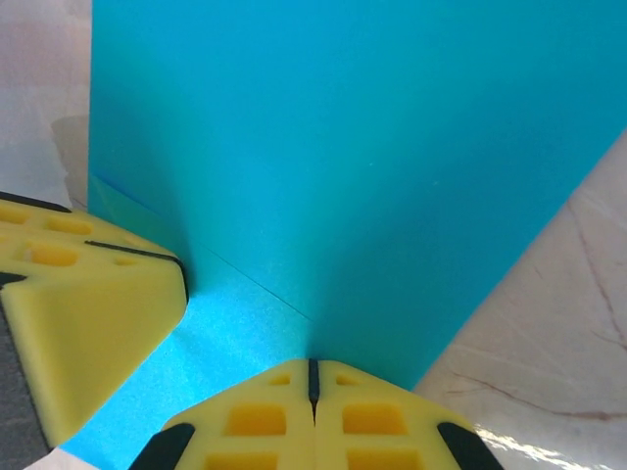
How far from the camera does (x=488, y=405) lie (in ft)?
0.248

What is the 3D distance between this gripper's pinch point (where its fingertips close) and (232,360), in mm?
25

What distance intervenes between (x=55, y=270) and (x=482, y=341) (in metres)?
0.080

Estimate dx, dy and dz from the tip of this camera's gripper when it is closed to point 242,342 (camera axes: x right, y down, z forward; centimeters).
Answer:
(-1.9, -0.8, 0.7)

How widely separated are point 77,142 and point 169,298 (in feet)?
0.160

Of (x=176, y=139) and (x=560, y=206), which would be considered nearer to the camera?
(x=560, y=206)

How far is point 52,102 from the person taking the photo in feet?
0.324

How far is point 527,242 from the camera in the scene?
0.200 ft

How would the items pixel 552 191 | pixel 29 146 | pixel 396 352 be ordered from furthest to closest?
1. pixel 29 146
2. pixel 396 352
3. pixel 552 191

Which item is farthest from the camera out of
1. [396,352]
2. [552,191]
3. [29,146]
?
[29,146]

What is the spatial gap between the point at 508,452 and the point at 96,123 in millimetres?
119

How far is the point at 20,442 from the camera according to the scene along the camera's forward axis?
7.0 centimetres

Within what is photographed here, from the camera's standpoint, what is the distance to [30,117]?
0.105 m

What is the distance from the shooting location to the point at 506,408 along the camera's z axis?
2.92 inches

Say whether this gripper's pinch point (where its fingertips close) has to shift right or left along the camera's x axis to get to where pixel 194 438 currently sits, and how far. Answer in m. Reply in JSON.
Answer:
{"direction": "left", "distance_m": 0.020}

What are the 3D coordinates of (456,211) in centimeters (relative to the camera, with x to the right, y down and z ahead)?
(2.5, -0.4, 6.4)

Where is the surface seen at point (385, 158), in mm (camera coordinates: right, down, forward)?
(13, -13, 66)

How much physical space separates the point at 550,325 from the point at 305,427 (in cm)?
4.4

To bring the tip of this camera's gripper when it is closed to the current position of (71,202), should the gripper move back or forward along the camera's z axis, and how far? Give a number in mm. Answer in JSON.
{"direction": "forward", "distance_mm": 19}

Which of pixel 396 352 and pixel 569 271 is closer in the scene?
pixel 569 271

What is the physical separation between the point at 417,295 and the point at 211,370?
0.066 m

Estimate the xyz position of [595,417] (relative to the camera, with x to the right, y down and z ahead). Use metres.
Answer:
(0.050, 0.032, 0.067)

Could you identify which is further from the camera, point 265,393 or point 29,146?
point 29,146

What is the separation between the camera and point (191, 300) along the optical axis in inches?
4.05

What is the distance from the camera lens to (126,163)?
9.5cm

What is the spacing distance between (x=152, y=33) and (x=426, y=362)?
0.087 meters

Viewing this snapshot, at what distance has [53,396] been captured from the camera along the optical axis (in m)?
0.069
